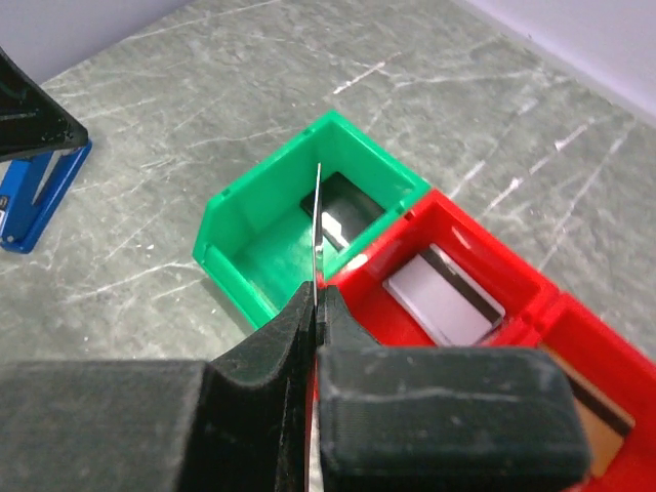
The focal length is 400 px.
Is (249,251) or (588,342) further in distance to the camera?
(249,251)

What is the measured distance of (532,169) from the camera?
421 mm

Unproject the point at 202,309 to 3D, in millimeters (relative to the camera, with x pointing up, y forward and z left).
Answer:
(-62, 377, 125)

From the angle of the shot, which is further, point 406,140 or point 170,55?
point 170,55

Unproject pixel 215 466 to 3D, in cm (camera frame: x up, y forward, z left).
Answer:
(-2.3, 4.1, 1.2)

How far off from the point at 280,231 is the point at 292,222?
0.01 m

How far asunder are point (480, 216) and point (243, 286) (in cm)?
23.9

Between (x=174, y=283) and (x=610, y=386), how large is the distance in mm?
381

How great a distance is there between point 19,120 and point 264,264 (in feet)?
0.71

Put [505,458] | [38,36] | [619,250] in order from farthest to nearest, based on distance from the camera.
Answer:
[38,36] → [619,250] → [505,458]

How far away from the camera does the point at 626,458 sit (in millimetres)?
290

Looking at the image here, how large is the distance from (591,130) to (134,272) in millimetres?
505

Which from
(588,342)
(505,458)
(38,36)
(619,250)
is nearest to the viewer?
(505,458)

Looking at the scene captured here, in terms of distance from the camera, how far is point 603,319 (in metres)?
0.35

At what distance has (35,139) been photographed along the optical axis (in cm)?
24.9

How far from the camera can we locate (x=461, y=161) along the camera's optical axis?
0.43 meters

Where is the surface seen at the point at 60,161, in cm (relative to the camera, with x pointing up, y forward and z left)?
(9.2, 45.1, 31.0)

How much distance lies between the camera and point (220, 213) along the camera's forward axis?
0.34 m

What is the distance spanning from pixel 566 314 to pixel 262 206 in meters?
0.26

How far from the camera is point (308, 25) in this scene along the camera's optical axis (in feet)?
1.77

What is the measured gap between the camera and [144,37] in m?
0.55

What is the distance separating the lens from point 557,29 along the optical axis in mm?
478

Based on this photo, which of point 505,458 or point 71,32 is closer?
point 505,458
